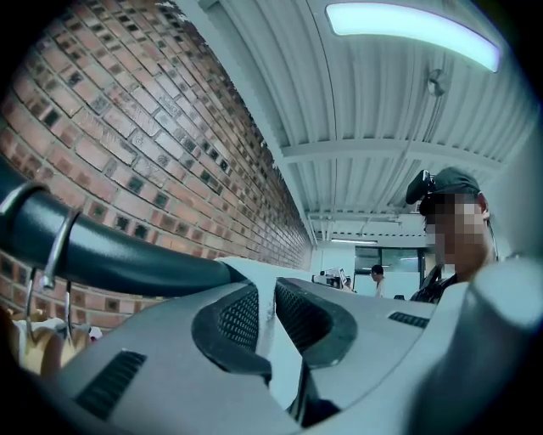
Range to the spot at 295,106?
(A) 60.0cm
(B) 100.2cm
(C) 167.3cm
B

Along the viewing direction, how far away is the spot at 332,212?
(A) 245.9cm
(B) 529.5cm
A

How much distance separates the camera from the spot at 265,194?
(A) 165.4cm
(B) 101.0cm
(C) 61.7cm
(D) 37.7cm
B

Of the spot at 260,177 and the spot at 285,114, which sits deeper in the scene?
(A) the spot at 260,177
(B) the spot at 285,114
B

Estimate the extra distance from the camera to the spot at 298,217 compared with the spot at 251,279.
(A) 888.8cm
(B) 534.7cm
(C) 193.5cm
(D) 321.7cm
C

